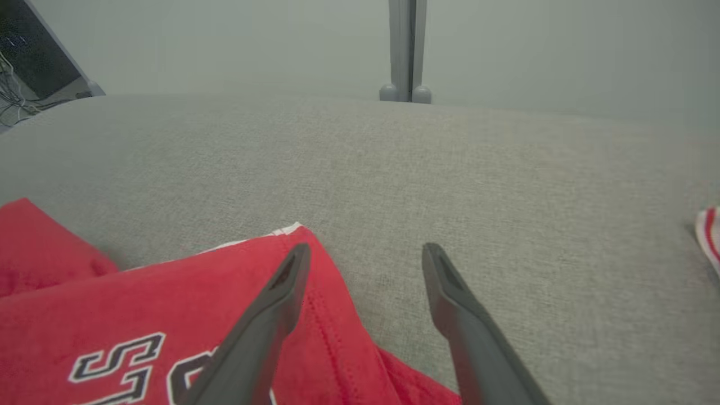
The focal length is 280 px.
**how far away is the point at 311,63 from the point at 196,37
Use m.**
A string stretched from the point at 196,37 to the point at 311,63 would measure 0.294 meters.

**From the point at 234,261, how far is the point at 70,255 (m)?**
The point at 70,255 lies at a distance from the point at 234,261 of about 0.072 meters.

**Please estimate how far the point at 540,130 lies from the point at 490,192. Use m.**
The point at 490,192 lies at a distance from the point at 540,130 of about 0.106 meters.

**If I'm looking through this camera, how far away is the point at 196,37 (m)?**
The distance between the camera and the point at 196,37 comes out to 0.642 meters.

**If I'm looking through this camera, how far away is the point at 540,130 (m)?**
The point at 540,130 is at a depth of 0.239 meters.

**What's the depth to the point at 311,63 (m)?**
Judging by eye, the point at 311,63 is 0.611 meters from the camera.

